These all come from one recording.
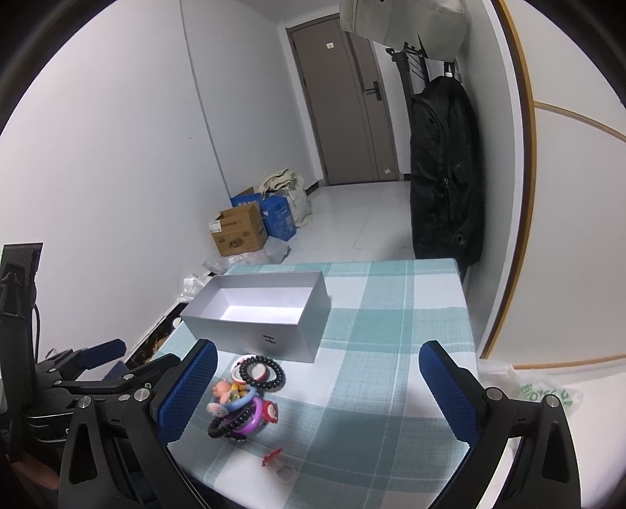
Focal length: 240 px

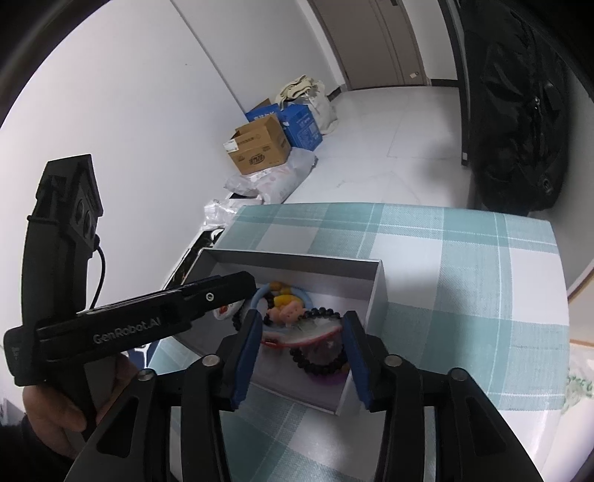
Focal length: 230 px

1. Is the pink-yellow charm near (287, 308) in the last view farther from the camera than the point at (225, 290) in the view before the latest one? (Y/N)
N.
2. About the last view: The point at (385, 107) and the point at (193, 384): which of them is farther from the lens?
The point at (385, 107).
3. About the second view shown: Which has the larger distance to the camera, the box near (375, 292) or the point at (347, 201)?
The point at (347, 201).
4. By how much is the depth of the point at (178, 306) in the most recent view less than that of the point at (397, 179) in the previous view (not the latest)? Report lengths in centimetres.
221.6 centimeters.
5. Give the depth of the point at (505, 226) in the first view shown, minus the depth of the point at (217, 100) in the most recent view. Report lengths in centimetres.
-65.0 centimeters.
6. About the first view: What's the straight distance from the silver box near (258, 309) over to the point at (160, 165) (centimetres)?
108.4 centimeters.
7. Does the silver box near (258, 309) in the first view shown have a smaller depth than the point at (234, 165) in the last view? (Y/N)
Y.
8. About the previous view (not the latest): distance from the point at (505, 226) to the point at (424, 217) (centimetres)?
20.0 centimeters.
